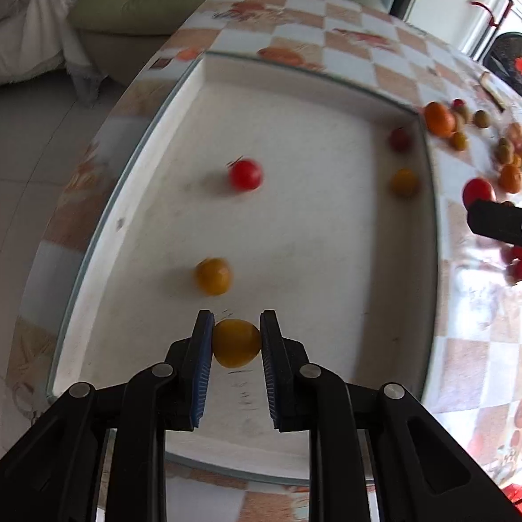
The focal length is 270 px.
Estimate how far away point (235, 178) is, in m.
0.172
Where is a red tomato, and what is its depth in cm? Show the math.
Position in the image: (245, 173)
Edge pixels: (239, 157), (250, 191)
Size in the image = sqrt((250 - 239)^2 + (191 - 157)^2) = 36 px
Actual size ≈ 2.3 cm
Depth = focal length * actual size / size in the image = 270 * 2.3 / 36 = 17.2 cm
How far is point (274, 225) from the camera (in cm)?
17.8
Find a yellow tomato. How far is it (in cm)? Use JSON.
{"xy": [235, 343], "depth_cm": 10.9}
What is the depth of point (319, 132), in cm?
20.9
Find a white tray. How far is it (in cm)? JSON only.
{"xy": [323, 255], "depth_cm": 17.3}
